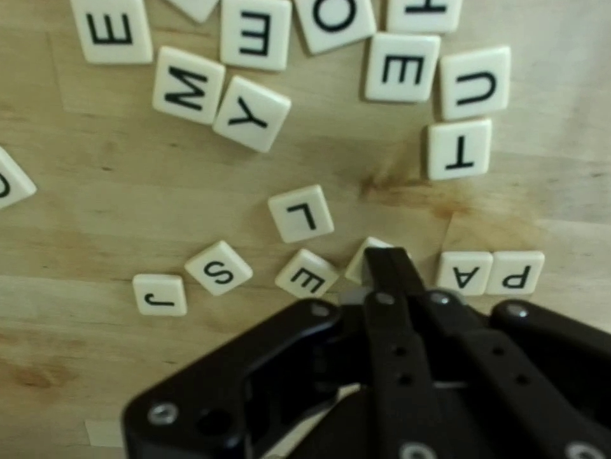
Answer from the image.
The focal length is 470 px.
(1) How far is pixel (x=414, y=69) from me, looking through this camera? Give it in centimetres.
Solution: 13.3cm
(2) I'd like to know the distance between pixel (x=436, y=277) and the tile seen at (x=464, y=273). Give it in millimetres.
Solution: 10mm
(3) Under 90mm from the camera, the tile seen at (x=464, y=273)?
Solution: No
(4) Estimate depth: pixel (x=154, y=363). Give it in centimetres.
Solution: 21.0cm
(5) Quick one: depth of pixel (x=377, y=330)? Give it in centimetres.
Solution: 10.6cm
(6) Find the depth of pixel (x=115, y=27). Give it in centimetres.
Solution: 12.6cm
